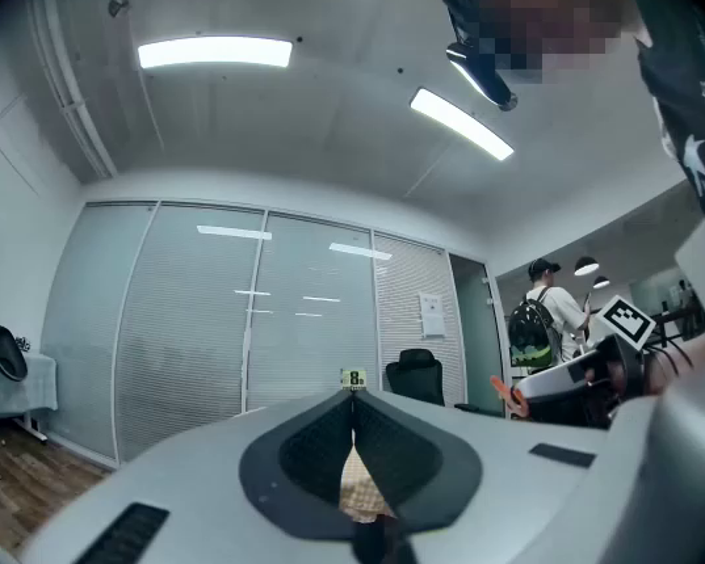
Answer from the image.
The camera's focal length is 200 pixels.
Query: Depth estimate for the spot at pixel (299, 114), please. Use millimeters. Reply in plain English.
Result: Along the camera's viewing axis, the spot at pixel (299, 114) is 1902 mm out.
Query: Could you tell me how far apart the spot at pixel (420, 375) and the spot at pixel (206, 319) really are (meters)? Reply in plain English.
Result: A string stretched from the spot at pixel (420, 375) to the spot at pixel (206, 319) would measure 1.785 m.
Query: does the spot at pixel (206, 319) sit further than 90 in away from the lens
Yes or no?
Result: No.
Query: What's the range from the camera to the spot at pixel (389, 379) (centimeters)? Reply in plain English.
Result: Seen from the camera, the spot at pixel (389, 379) lies at a depth of 153.9 cm.
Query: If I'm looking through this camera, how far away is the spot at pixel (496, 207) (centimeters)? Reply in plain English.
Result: The z-distance from the camera to the spot at pixel (496, 207) is 283.1 cm.
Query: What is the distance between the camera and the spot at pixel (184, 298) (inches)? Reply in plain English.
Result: The estimated depth of the spot at pixel (184, 298) from the camera is 48.2 in.
